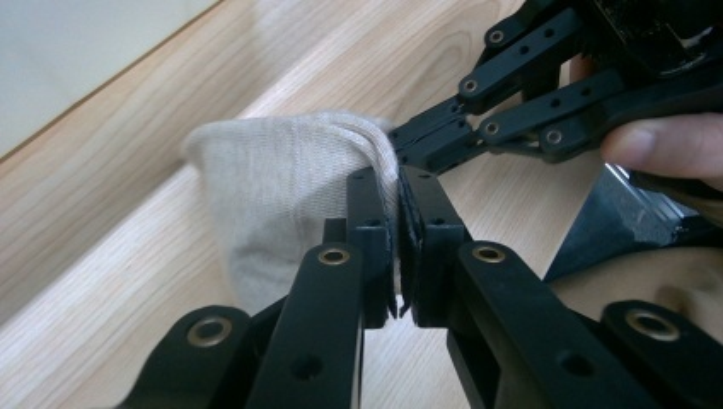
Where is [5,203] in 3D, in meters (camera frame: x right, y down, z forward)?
(-0.128, 0.000, 0.132)

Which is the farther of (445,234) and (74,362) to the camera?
(74,362)

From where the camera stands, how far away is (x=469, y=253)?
2.89 inches

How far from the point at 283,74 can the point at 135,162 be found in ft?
0.248

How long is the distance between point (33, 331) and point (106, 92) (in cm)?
9.3

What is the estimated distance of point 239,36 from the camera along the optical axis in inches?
6.78

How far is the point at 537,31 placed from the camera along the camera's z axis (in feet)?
0.456

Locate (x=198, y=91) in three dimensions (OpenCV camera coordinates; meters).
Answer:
(-0.071, -0.050, 0.161)

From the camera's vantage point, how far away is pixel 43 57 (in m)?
0.112

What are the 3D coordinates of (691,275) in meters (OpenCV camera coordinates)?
(0.216, 0.046, 0.240)

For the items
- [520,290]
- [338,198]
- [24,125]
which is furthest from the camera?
[24,125]

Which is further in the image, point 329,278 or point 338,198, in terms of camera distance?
point 338,198

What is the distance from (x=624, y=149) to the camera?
0.397 feet

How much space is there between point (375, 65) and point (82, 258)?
155 mm

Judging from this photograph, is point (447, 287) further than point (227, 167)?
No

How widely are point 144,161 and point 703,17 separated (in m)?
0.196

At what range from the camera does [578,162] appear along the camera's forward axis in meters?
0.222

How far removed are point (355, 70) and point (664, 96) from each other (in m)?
0.127

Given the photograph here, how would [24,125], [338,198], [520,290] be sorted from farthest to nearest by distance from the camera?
[24,125]
[338,198]
[520,290]

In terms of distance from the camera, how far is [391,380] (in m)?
0.162

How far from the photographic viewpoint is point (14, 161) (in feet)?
0.444

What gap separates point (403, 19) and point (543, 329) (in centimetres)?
19.2

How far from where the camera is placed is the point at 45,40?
10.8 centimetres
